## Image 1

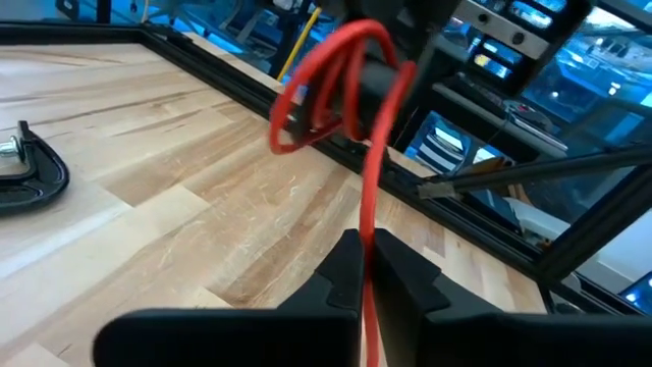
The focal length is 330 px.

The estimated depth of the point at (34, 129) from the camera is 0.292 m.
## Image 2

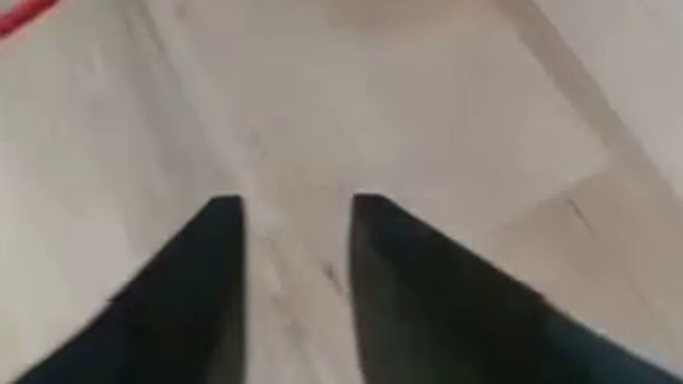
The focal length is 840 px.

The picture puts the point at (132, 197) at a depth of 0.259 m.
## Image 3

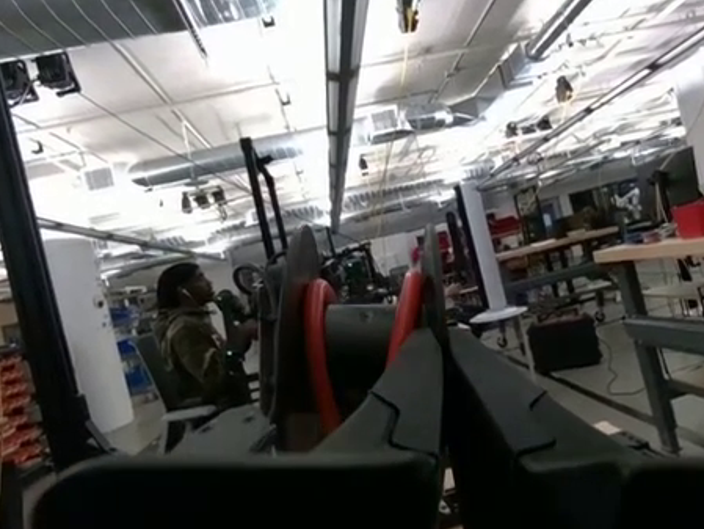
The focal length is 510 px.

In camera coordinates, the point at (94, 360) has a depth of 5.129 m.
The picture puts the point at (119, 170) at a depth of 5.150 m.
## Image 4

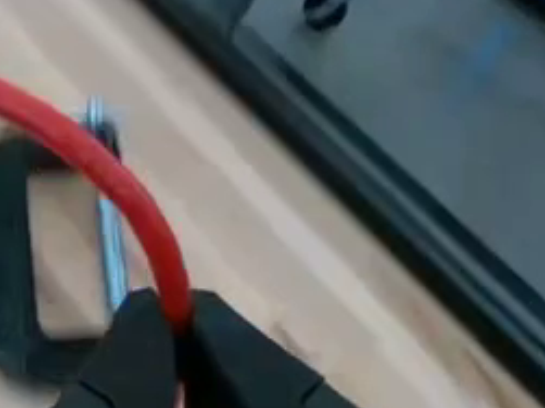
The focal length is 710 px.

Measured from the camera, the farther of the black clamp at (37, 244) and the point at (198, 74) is the point at (198, 74).
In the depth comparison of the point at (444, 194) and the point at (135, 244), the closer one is the point at (135, 244).
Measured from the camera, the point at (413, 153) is 1.973 m away.
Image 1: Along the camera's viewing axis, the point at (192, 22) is 3.002 m out.
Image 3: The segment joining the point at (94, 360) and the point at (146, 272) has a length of 1.083 m.
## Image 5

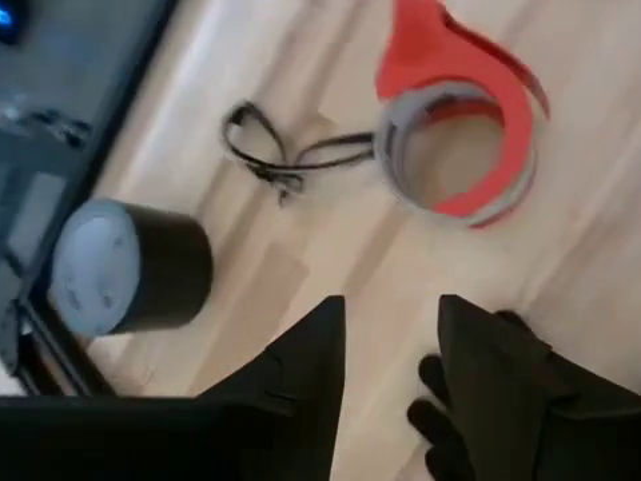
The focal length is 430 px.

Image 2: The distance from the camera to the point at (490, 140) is 0.239 m.
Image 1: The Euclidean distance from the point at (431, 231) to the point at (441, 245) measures 0.024 m.
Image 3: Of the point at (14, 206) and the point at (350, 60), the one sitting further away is the point at (350, 60).
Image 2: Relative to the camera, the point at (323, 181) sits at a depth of 0.246 m.
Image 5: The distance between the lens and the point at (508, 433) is 0.066 m.
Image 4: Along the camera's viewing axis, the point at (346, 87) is 2.035 m out.
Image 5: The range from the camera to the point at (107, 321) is 0.323 m.
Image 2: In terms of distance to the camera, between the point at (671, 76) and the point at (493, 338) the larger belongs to the point at (671, 76).
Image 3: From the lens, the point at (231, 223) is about 5.655 m away.
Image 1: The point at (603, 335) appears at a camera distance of 0.034 m.
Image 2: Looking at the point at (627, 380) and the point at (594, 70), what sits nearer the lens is the point at (627, 380).
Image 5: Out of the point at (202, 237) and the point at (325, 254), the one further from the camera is the point at (202, 237).
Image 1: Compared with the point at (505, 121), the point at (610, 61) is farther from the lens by 2.037 m.
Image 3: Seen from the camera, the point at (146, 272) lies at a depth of 5.757 m.
